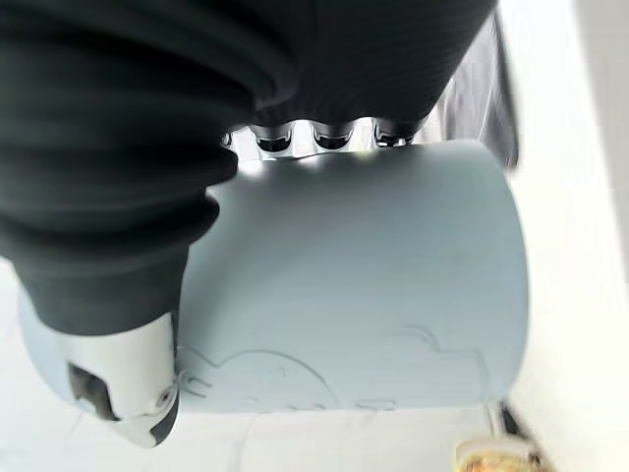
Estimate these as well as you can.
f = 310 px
- the surface at 84,205 to the surface at 353,119 dist (inches): 2.7
- the surface at 221,175 camera depth (inches): 2.5
- nearer of the surface at 353,119 and the surface at 441,43: surface at 441,43
- depth of the surface at 511,335 (inches): 3.6
